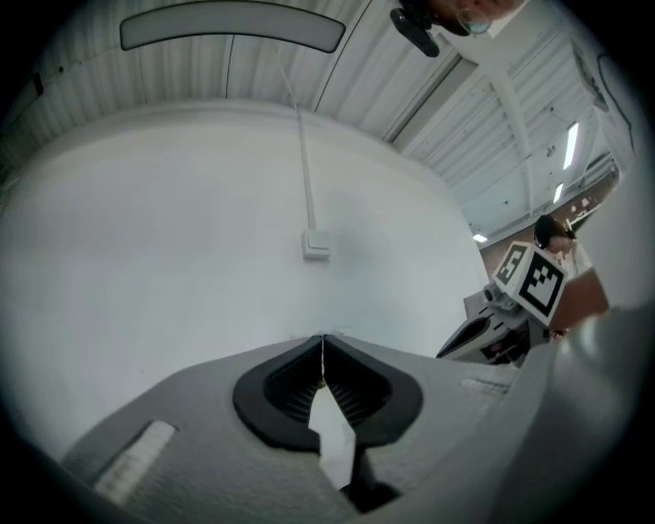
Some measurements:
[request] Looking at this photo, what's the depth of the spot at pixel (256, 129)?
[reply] approximately 642 millimetres
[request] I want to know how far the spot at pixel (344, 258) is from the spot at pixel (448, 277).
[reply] approximately 769 millimetres
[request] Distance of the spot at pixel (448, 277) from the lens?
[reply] approximately 829 millimetres
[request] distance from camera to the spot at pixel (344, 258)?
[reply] approximately 551 millimetres
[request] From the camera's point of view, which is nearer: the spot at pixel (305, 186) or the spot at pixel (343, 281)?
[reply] the spot at pixel (343, 281)
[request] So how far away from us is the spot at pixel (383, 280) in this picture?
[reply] approximately 588 millimetres
